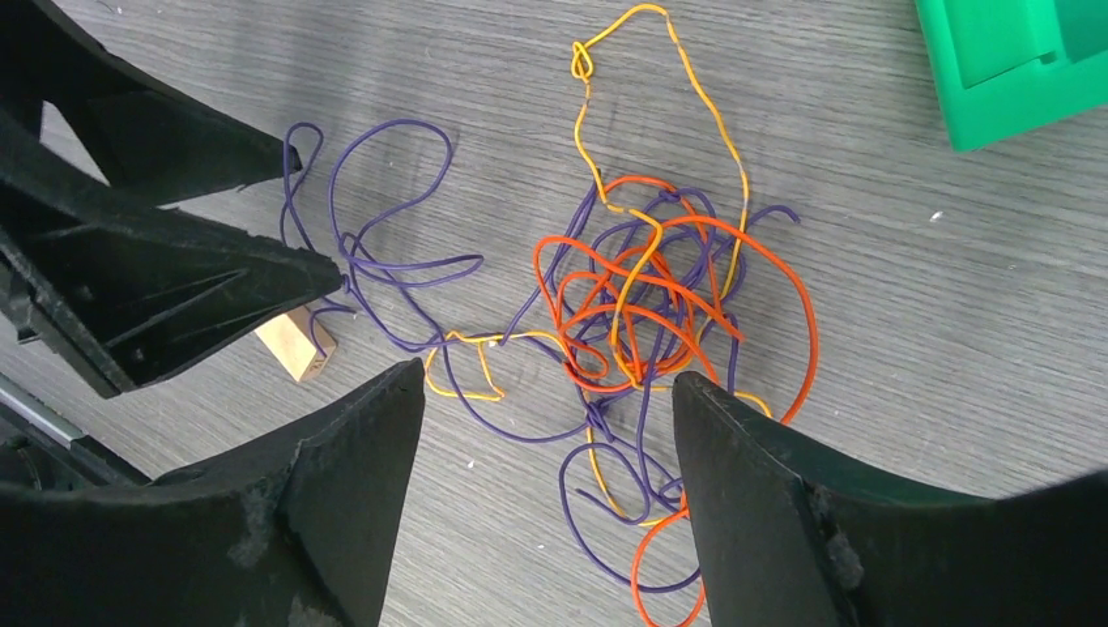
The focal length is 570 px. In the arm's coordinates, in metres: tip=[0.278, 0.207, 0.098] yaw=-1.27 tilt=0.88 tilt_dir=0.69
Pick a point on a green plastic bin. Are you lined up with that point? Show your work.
Green plastic bin: pixel (1017, 51)
Spot straight below the gripper: (635, 340)
Gap right in the image ≈ 0.107 m
Gap up in the image ≈ 0.081 m
Image right, in the arm's axes = (cos(yaw), sin(yaw)) = (cos(-1.27), sin(-1.27)) = (0.296, -0.955)
Image up, in the arm's axes = (-sin(yaw), cos(yaw)) = (0.955, 0.296)
Move = gap right × image right + gap up × image up = 0.107 × (0.296, -0.955) + 0.081 × (0.955, 0.296) = (0.109, -0.078) m
Goal = tip + move = (0.278, 0.207) + (0.109, -0.078) = (0.387, 0.129) m
Distance to move = √(0.109² + (-0.078)²) = 0.134 m
Lined up (within 0.02 m)? 0.134 ≥ 0.02, so no
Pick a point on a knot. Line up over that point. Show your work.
Knot: pixel (583, 68)
Spot straight below the gripper: (635, 340)
Gap right in the image ≈ -0.022 m
Gap up in the image ≈ 0.106 m
Image right, in the arm's axes = (cos(yaw), sin(yaw)) = (cos(-1.27), sin(-1.27)) = (0.296, -0.955)
Image up, in the arm's axes = (-sin(yaw), cos(yaw)) = (0.955, 0.296)
Move = gap right × image right + gap up × image up = -0.022 × (0.296, -0.955) + 0.106 × (0.955, 0.296) = (0.095, 0.052) m
Goal = tip + move = (0.278, 0.207) + (0.095, 0.052) = (0.373, 0.259) m
Distance to move = √(0.095² + 0.052²) = 0.108 m
Lined up already (within 0.02 m)? 0.108 ≥ 0.02, so no
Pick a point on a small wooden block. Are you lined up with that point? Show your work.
Small wooden block: pixel (286, 336)
Spot straight below the gripper: (635, 340)
Gap right in the image ≈ -0.180 m
Gap up in the image ≈ -0.008 m
Image right, in the arm's axes = (cos(yaw), sin(yaw)) = (cos(-1.27), sin(-1.27)) = (0.296, -0.955)
Image up, in the arm's axes = (-sin(yaw), cos(yaw)) = (0.955, 0.296)
Move = gap right × image right + gap up × image up = -0.180 × (0.296, -0.955) + (-0.008) × (0.955, 0.296) = (-0.061, 0.170) m
Goal = tip + move = (0.278, 0.207) + (-0.061, 0.170) = (0.217, 0.377) m
Distance to move = √((-0.061)² + 0.170²) = 0.181 m
Lined up (within 0.02 m)? 0.181 ≥ 0.02, so no
